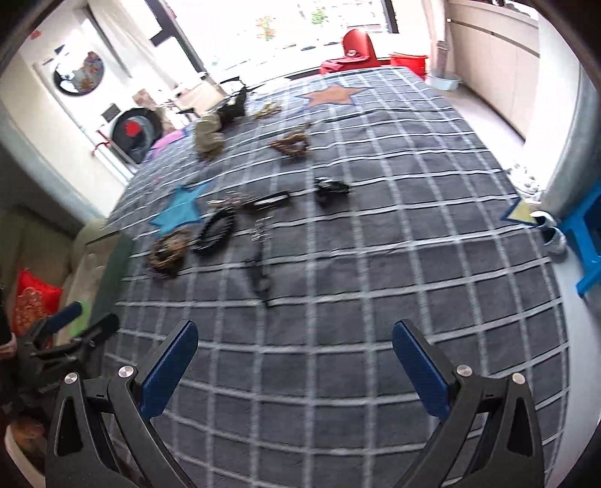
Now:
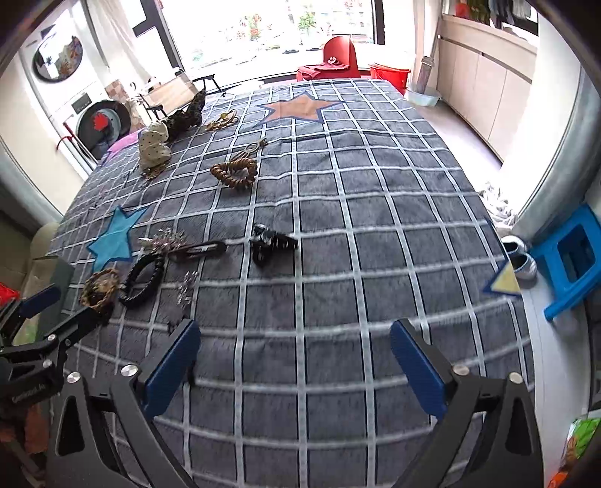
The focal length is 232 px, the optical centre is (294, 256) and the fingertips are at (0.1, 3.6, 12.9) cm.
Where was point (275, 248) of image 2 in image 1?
[335, 193]
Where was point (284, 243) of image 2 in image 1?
[341, 189]
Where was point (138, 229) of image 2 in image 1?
[204, 197]
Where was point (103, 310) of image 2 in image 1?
[172, 265]
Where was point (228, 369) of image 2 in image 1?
[302, 287]
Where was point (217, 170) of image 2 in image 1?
[275, 144]
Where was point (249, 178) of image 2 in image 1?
[303, 149]
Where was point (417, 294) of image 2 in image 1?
[448, 220]
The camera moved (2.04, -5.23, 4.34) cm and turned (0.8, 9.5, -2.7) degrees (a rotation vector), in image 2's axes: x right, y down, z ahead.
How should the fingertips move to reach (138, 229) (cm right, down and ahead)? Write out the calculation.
Match in image 1: (204, 197)
Lens distortion: noticeable, but triangulation still works here
Without the rotation = (204, 197) rotated by (-0.8, -9.5, 2.7) degrees = (160, 190)
Parallax in y = 190 − 229 = -39 px
Pixels from centre = 190 − 256 = -66 px
Depth = (focal length × move down − pixels from centre × move ahead) / parallax = (232 × (-5.23) − (-66) × 4.34) / (-39) = (-1213.36 − (-286.44)) / (-39) = -926.92 / (-39) = 23.8 cm
Right of the camera ≈ -19.3 cm
Down from the camera ≈ -3.4 cm
From the fingertips = (right, down, depth) − fingertips = (-19.3, -3.4, 23.8) − (0.1, 3.6, 12.9) = (-19.4, -7.0, 10.9) cm
Between the fingers? no
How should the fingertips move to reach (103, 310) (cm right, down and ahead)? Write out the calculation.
Match in image 1: (172, 265)
Lens distortion: too large to triangulate
Depth ≈ 17.7 cm
Right of the camera ≈ -20.1 cm
Down from the camera ≈ 5.6 cm
From the fingertips = (right, down, depth) − fingertips = (-20.1, 5.6, 17.7) − (0.1, 3.6, 12.9) = (-20.2, 2.0, 4.8) cm
Between the fingers? no
